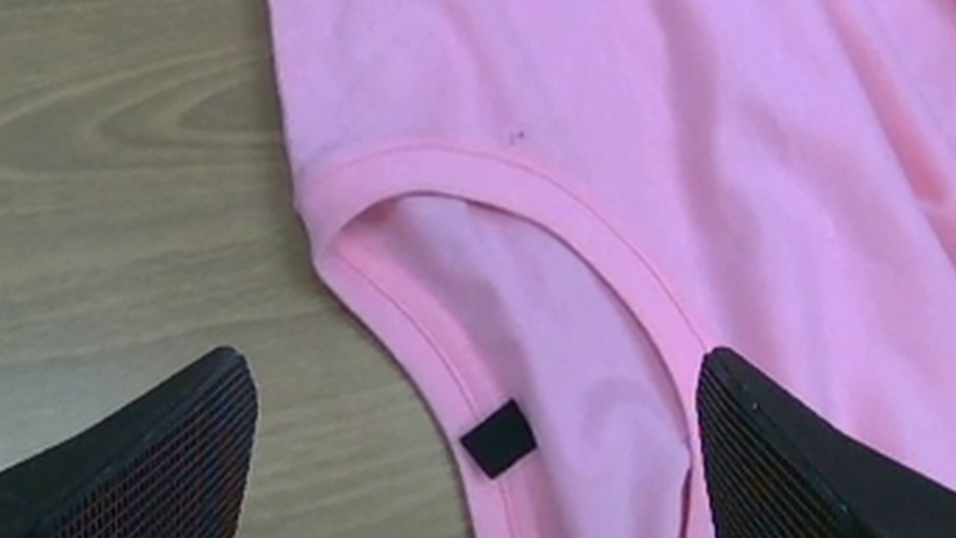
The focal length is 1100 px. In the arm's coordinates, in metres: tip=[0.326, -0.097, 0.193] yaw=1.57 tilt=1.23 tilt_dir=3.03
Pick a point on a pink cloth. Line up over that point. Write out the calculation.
Pink cloth: pixel (660, 68)
Where the gripper would land: (314, 485)
Offset right in the picture: about 0.110 m
Offset up in the picture: about 0.144 m
Picture right, in the arm's axes = (cos(yaw), sin(yaw)) = (cos(1.57), sin(1.57)) = (0.001, 1.000)
Picture up, in the arm's axes = (-sin(yaw), cos(yaw)) = (-1.000, 0.001)
Move = offset right * picture right + offset up * picture up = 0.110 * (0.001, 1.000) + 0.144 * (-1.000, 0.001) = (-0.144, 0.110) m
New position = tip + move = (0.326, -0.097) + (-0.144, 0.110) = (0.182, 0.013) m
Distance to move = sqrt((-0.144)^2 + 0.110^2) = 0.181 m
Lined up before moving (within 0.02 m)? 0.181 >= 0.02, so no
